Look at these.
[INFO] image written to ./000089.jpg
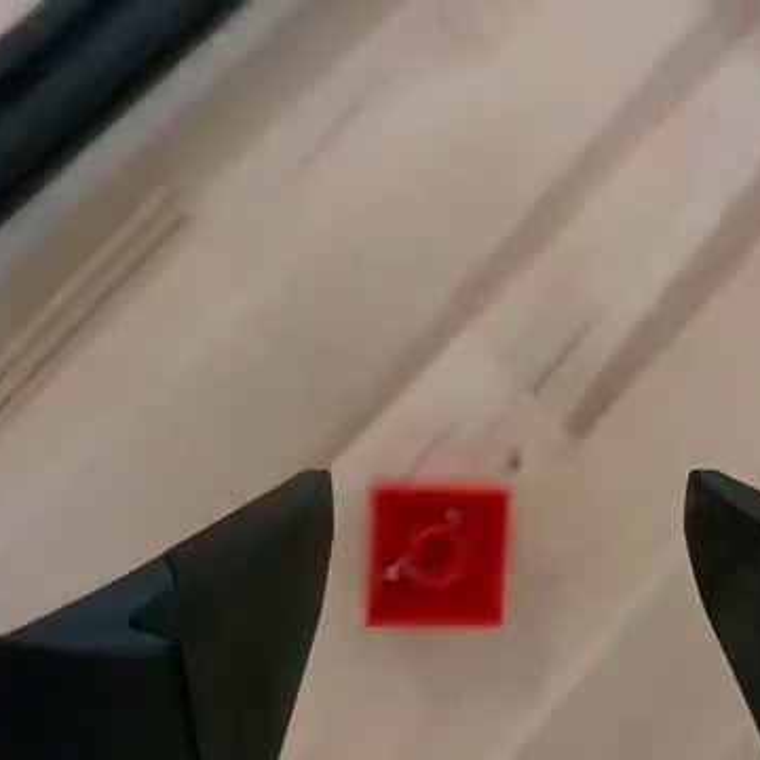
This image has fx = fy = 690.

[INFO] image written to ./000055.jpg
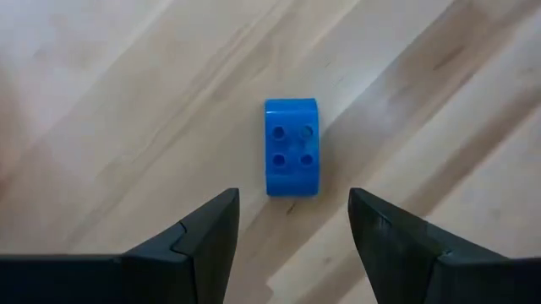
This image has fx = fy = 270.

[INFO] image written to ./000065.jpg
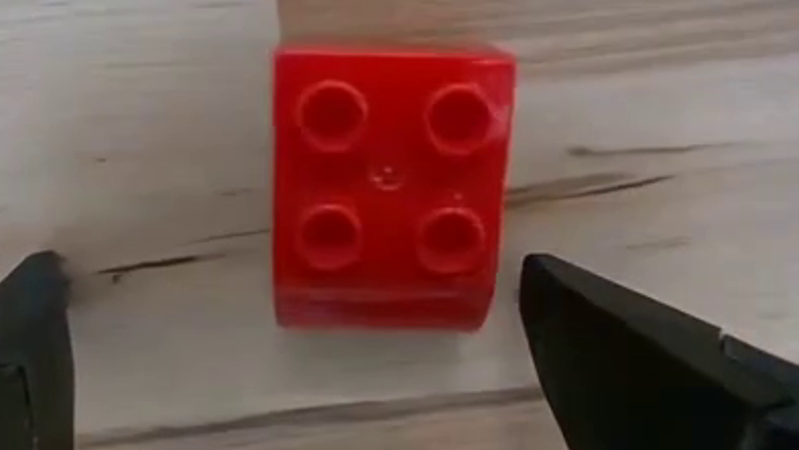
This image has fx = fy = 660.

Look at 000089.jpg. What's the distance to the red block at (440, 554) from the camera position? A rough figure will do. I'd estimate 175 mm.
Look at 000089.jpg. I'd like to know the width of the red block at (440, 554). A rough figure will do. Approximately 35 mm.
